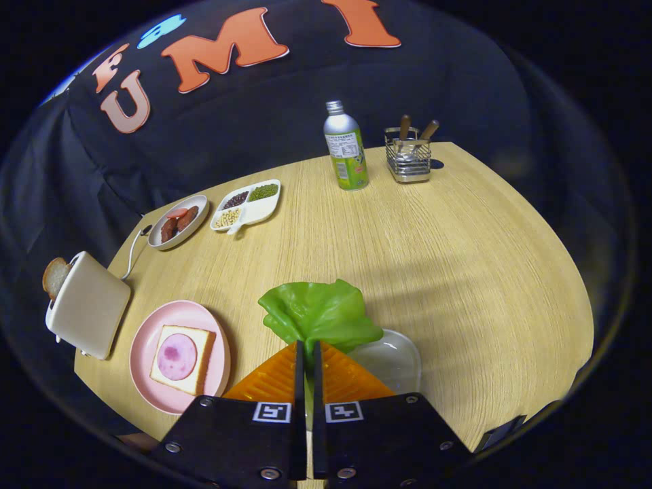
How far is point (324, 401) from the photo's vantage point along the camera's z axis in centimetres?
7.2

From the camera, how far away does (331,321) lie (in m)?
0.150

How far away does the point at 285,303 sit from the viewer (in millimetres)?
162

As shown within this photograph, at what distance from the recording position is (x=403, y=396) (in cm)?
6.4

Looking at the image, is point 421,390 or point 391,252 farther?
point 391,252

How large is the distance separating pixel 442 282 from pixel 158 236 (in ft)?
2.127

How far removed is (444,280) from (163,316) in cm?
40.3

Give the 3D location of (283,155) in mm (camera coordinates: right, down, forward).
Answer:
(-133, -336, 665)

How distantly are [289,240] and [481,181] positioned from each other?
0.392 meters

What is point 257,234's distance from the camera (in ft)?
1.271

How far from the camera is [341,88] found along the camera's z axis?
1.548 ft

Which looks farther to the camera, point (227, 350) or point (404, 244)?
point (404, 244)

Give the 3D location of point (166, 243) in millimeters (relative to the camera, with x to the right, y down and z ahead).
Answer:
(-362, -7, 415)

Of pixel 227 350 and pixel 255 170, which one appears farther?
pixel 255 170

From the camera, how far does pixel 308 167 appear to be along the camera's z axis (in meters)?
0.534

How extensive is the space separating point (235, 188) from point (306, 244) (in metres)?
0.362

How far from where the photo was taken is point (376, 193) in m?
0.388

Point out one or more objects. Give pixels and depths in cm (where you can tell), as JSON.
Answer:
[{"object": "toaster", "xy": [89, 314]}, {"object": "leafy greens", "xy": [320, 314], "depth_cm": 15.4}, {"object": "clear tray", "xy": [395, 360]}, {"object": "pink plate", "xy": [147, 353], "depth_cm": 21.8}]
